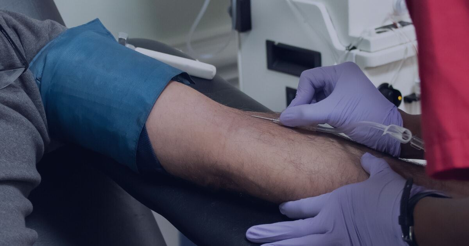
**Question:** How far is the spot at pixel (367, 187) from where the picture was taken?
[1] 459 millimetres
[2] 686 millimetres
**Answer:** [2]

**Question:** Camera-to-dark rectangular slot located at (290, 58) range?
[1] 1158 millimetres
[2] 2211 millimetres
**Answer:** [1]

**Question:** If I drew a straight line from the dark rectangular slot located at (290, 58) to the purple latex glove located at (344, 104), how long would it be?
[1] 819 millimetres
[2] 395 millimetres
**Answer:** [2]

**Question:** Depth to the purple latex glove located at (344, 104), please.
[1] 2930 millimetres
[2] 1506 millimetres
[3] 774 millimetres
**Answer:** [3]

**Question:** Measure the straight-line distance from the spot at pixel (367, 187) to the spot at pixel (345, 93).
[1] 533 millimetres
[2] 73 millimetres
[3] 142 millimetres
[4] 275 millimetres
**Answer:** [3]

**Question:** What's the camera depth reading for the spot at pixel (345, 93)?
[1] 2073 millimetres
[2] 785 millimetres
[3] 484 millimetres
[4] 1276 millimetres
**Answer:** [2]

